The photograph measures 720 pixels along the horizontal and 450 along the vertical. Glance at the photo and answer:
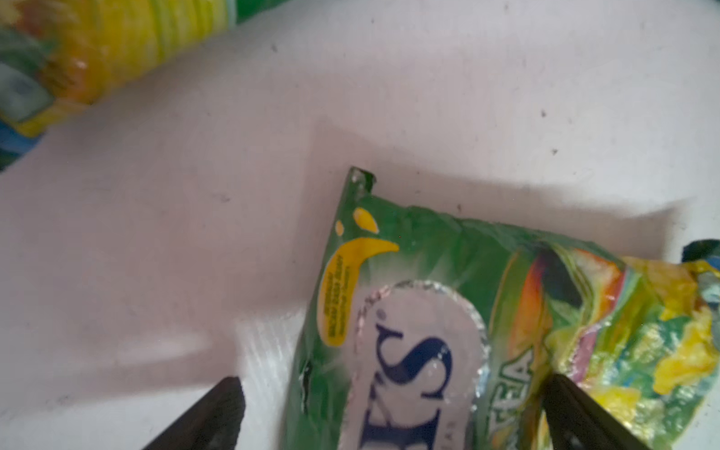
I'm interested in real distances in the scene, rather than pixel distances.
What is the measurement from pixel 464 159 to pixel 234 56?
6.8 cm

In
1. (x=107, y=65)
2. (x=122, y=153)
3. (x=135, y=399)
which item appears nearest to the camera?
(x=107, y=65)

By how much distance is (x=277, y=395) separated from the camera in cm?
11.2

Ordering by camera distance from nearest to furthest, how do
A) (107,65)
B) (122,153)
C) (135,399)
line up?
1. (107,65)
2. (122,153)
3. (135,399)

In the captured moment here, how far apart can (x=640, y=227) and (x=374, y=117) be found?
10.4cm

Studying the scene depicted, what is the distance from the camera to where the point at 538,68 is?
0.083m

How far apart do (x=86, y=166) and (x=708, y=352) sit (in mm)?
191

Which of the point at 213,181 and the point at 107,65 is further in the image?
the point at 213,181

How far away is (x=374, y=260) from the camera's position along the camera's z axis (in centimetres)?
7.4

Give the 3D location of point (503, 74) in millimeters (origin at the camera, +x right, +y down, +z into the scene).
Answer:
(42, -40, 83)

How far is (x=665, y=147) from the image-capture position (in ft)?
0.306

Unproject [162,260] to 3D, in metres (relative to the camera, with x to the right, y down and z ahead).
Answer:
(-0.057, 0.010, 0.095)

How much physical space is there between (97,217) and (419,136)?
0.091 metres

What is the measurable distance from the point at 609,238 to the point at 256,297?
12.4 cm

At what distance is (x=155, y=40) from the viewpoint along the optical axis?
6.5 cm

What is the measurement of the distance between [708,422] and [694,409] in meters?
0.084

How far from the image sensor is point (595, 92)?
3.40 inches

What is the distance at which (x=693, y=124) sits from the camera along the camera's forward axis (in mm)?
92

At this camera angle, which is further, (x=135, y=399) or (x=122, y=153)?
(x=135, y=399)

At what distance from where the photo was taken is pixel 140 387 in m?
0.106

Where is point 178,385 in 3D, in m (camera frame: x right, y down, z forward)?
(-0.059, 0.050, 0.107)

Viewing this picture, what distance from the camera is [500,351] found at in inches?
2.82

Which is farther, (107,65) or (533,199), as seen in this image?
(533,199)
